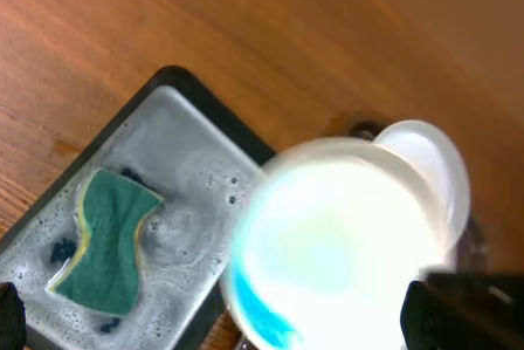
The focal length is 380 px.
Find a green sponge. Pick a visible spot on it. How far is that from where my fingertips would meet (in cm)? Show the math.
Where the fingertips would meet: at (210, 302), depth: about 9.5 cm
Green sponge: at (97, 282), depth: about 33.5 cm
Forward = object depth - fingertip depth = 33.5 - 9.5 = 24.0 cm
Right of the fingertips: about -10.2 cm
Down from the fingertips: about 6.7 cm
Total distance = sqrt(forward^2 + right^2 + down^2) = sqrt(24.0^2 + (-10.2)^2 + 6.7^2) = 26.9 cm
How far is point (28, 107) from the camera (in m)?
0.345
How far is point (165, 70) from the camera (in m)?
0.406
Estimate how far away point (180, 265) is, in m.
0.369
